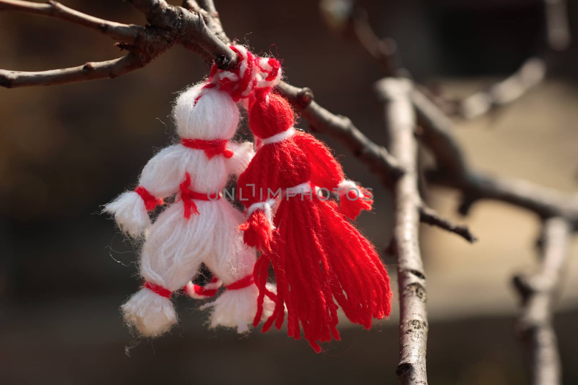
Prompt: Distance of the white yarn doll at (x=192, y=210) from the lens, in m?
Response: 0.187

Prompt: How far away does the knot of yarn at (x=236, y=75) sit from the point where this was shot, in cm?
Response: 18.9

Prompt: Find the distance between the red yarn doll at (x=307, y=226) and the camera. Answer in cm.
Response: 18.7

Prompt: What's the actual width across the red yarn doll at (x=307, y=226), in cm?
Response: 3.1

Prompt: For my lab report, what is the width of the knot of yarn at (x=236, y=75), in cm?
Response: 1.1

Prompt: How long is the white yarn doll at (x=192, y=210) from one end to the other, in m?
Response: 0.070

